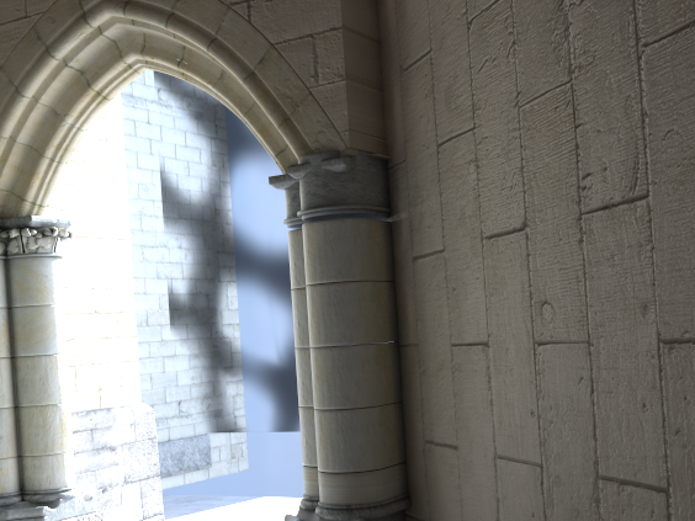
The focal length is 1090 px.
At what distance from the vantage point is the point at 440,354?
3804mm

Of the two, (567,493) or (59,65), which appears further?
(59,65)

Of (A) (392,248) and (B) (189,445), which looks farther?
(B) (189,445)

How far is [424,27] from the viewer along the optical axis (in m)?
3.85

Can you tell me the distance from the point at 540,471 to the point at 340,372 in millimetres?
1051

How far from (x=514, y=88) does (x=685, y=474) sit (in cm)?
126

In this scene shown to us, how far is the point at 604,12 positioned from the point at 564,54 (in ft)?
0.68

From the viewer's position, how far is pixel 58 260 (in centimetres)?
508

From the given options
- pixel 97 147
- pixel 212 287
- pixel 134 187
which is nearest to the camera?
pixel 97 147

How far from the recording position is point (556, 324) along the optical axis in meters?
2.99

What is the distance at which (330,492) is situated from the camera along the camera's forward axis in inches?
156

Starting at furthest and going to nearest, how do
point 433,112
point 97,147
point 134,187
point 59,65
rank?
point 134,187 → point 97,147 → point 59,65 → point 433,112

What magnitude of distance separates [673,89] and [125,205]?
4177 millimetres

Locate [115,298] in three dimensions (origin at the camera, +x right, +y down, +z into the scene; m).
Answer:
(-1.28, 0.21, 5.99)

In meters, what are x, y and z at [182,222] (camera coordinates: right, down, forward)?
(-1.01, -0.23, 6.67)

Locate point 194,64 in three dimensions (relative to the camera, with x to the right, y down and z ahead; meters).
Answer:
(-0.63, -0.80, 4.55)

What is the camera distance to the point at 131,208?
920cm

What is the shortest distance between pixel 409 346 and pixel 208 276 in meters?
2.70

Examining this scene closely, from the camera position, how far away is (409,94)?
13.1ft

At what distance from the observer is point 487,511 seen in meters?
3.46

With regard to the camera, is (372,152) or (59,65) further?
(59,65)

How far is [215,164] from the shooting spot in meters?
6.58

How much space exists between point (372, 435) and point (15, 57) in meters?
2.34
